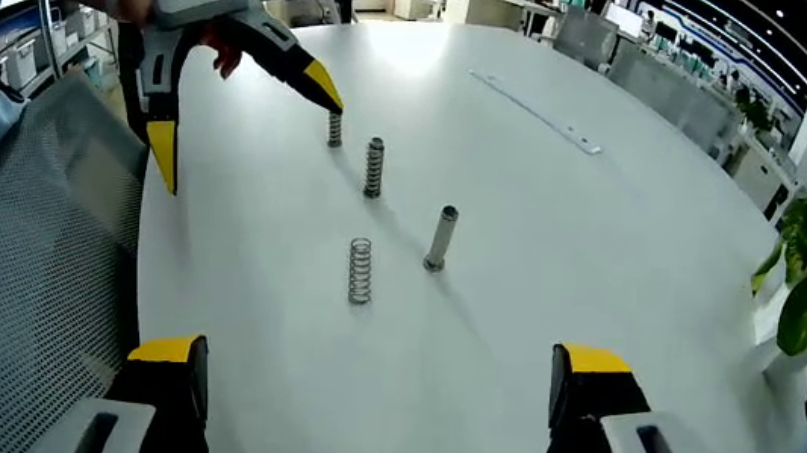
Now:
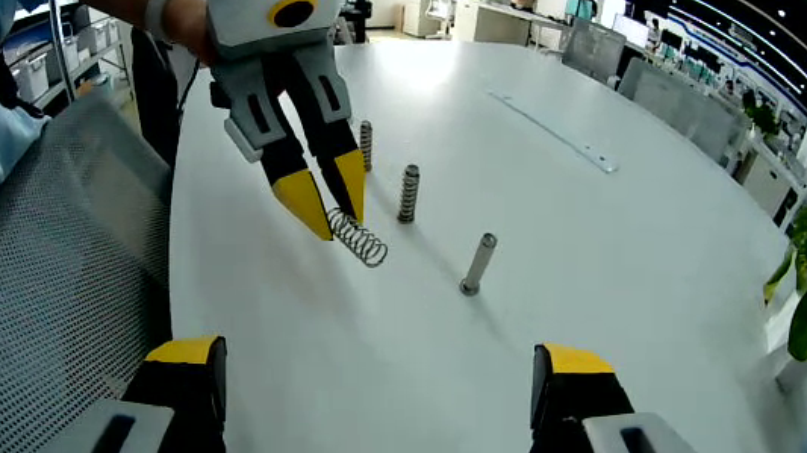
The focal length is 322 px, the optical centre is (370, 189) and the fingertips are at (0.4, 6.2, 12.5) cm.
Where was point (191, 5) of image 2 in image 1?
out of view
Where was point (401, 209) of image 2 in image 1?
[367, 184]
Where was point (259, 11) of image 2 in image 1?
out of view
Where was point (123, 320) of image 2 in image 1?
[94, 293]
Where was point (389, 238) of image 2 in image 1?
[355, 214]
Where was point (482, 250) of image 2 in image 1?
[443, 224]
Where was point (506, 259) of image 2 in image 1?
[475, 240]
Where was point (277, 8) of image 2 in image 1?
out of view
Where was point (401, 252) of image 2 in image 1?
[367, 227]
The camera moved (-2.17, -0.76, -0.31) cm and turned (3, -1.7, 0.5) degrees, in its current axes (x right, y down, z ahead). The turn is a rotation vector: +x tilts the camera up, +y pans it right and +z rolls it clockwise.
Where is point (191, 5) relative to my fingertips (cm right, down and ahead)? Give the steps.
Same point in image 1: out of view, so can't triangulate
Estimated depth: about 17.7 cm
Right of the camera: about -12.8 cm
Down from the camera: about -13.2 cm
Offset = (right, down, depth) - fingertips = (-12.8, -13.2, 17.7) - (0.4, 6.2, 12.5) = (-13.2, -19.4, 5.2) cm
Between the fingers? no
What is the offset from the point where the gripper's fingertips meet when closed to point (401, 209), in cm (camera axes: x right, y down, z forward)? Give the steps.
Same point in image 1: (367, 184)
Lens distortion: small
Without the rotation = (367, 184) rotated by (-3, 1.7, -0.5) degrees = (377, 201)
Shift in x = 377 - 401 = -24 px
Pixels from centre = 377 - 370 = 7 px
Depth = (focal length * move right - pixels from centre * move ahead) / shift = (322 * (-2.17) - 7 * (-0.31)) / (-24) = (-698.74 - (-2.17)) / (-24) = -696.57 / (-24) = 29.0 cm
Right of the camera = (x - centre x) * depth / focal length = (401 - 370) * 29.0 / 322 = 2.8 cm
Down from the camera = (y - centre y) * depth / focal length = (209 - 189) * 29.0 / 322 = 1.8 cm
Offset = (right, down, depth) - fingertips = (2.8, 1.8, 29.0) - (0.4, 6.2, 12.5) = (2.4, -4.4, 16.5) cm
Between the fingers? no
